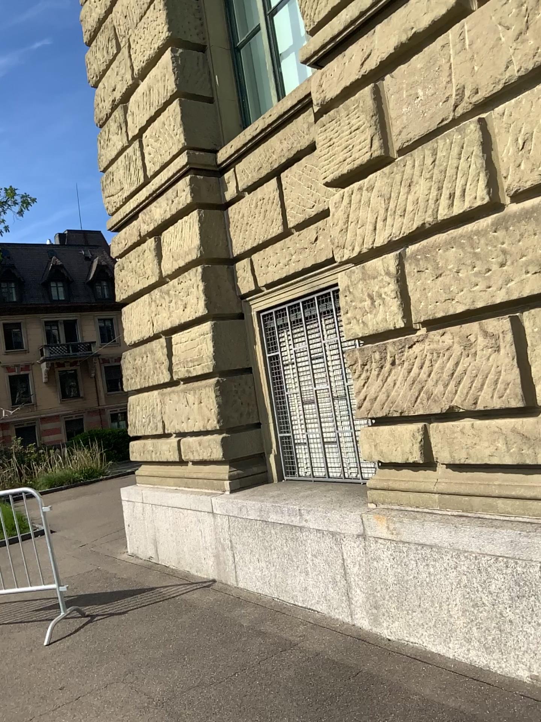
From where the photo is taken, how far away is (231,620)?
402 cm

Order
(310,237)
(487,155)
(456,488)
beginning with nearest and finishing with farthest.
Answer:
(487,155)
(456,488)
(310,237)

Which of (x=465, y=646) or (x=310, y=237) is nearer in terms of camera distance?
(x=465, y=646)

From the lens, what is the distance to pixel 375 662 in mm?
3191

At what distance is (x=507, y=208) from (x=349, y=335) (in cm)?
122

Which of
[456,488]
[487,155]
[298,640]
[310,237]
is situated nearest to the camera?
[487,155]

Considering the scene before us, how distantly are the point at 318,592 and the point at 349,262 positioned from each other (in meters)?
2.15

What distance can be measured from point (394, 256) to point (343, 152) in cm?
79

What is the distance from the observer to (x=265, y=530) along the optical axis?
4445mm

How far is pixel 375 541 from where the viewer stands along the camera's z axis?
3.56m

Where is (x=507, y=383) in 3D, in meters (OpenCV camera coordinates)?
(1.16, 0.15, 2.94)

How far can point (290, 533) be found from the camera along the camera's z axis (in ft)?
13.8

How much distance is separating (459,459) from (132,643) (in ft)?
8.02

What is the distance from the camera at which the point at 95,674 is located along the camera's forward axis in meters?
3.59

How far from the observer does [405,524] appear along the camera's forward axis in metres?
3.41

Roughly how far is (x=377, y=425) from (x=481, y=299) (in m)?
1.03

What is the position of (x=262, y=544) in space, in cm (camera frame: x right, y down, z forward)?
(-5, 142, 447)

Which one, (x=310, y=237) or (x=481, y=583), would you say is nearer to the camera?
(x=481, y=583)

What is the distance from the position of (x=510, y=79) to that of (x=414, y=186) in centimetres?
70

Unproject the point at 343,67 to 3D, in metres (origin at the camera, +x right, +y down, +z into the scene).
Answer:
(0.46, -1.75, 3.70)

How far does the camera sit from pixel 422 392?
11.0 ft

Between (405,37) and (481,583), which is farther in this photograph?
(405,37)

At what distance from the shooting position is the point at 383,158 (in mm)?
3527
